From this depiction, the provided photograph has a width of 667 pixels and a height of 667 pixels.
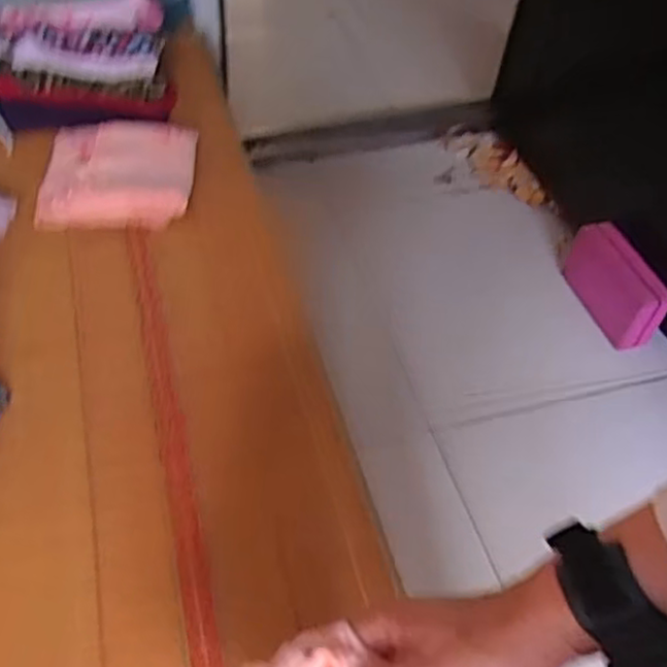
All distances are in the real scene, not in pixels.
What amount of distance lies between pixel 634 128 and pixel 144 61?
1308 mm

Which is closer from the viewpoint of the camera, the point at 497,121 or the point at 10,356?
the point at 10,356

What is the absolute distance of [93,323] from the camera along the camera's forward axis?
76.7 centimetres

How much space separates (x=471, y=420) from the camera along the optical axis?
1.43m

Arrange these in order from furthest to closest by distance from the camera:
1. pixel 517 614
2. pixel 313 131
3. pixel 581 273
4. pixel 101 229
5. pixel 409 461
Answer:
1. pixel 313 131
2. pixel 581 273
3. pixel 409 461
4. pixel 101 229
5. pixel 517 614

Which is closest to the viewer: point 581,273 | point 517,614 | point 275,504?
point 517,614

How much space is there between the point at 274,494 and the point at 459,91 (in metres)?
2.32

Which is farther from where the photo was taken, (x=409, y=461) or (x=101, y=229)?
(x=409, y=461)

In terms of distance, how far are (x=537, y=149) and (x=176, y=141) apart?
1.22 m

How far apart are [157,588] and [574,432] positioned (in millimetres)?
1035

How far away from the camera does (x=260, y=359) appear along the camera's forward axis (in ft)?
2.62

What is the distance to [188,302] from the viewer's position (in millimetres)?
794

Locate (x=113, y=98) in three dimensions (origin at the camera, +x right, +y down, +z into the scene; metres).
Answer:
(-0.306, -0.327, 0.969)

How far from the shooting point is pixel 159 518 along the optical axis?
65.9cm

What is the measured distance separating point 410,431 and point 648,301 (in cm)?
56.4

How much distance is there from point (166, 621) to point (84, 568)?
0.274ft

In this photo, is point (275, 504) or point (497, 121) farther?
point (497, 121)

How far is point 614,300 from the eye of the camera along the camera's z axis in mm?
1608

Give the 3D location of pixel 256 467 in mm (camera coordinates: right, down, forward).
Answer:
(-79, 134, 745)

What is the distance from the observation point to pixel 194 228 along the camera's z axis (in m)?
0.86

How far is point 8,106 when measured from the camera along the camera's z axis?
0.95 meters

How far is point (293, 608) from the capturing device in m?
0.71

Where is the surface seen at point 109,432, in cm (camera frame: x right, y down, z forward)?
(-21.6, 9.5, 69.7)
